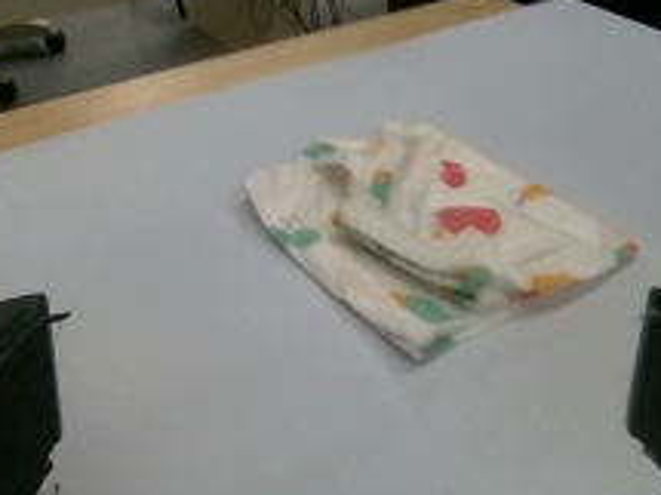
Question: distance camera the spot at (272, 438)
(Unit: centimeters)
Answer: 26.4 cm

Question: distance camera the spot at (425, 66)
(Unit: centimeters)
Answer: 55.5 cm

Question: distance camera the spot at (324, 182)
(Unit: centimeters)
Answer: 38.5 cm

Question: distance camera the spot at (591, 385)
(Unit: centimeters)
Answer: 29.8 cm

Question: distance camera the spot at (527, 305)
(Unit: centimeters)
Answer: 33.7 cm

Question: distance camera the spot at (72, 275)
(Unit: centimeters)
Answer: 33.2 cm

